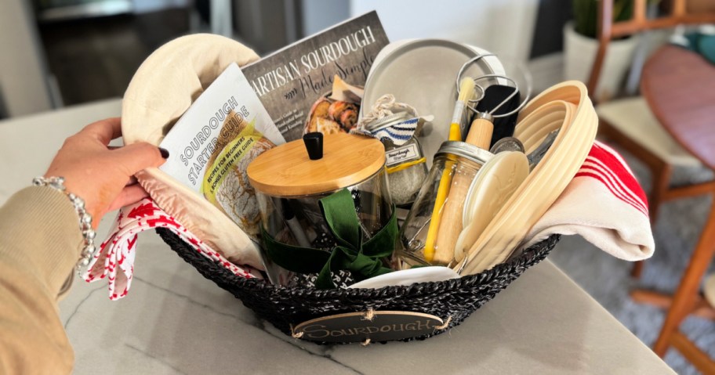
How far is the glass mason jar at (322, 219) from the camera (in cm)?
52.6
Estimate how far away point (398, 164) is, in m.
0.59
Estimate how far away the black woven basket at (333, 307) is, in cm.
46.7
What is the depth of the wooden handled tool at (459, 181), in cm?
52.6
